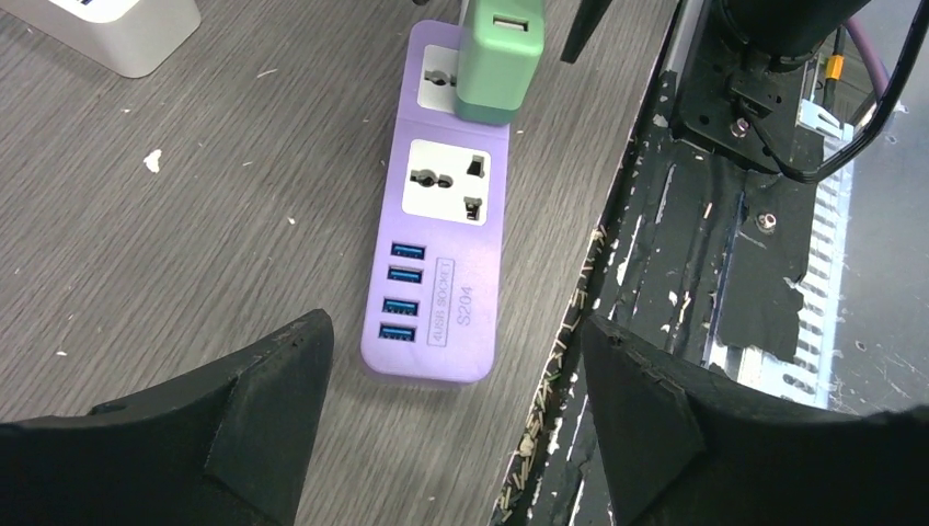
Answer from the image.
Project the centers of the purple power strip located at (x=446, y=252) and the black rail located at (x=701, y=219) onto the image's horizontal axis. Which end of the resulting interval, left or right, comes from the purple power strip located at (x=446, y=252)?
left
From the camera's angle, does the purple power strip located at (x=446, y=252) head right if it's pushed at the black rail located at (x=701, y=219)?
yes
